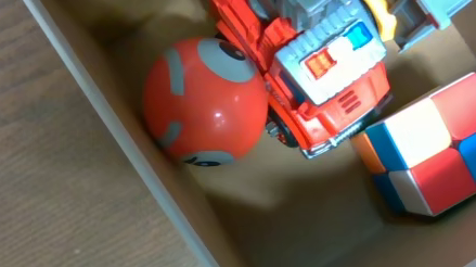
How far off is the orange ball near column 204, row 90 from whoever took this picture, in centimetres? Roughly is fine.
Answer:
14
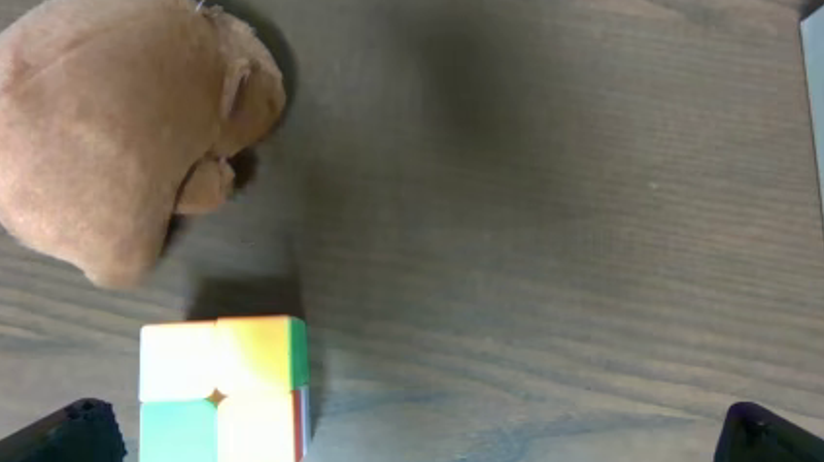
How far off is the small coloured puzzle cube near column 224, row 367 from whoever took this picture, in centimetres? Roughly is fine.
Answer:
20
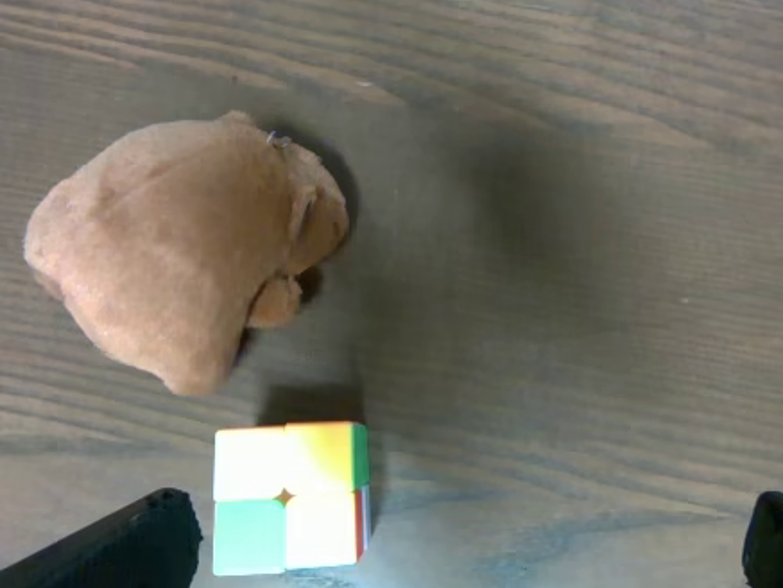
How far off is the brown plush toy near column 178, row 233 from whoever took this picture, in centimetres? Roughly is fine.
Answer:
19
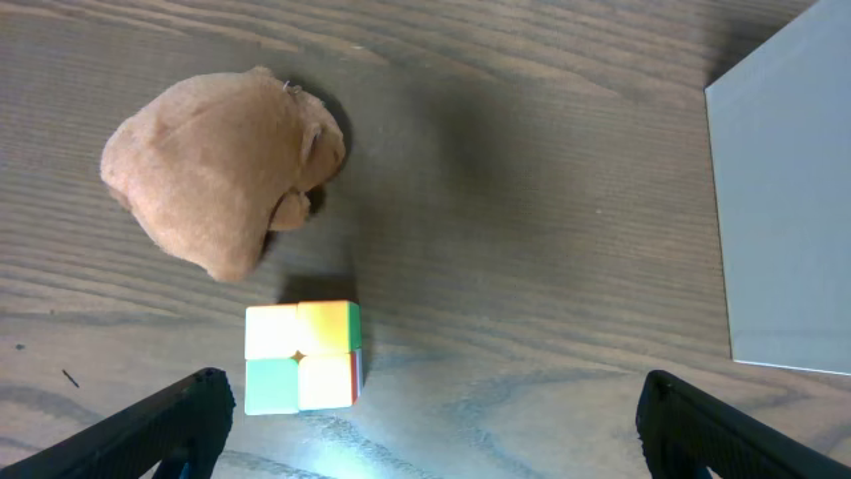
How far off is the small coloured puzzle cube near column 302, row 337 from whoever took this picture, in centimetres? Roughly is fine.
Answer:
20
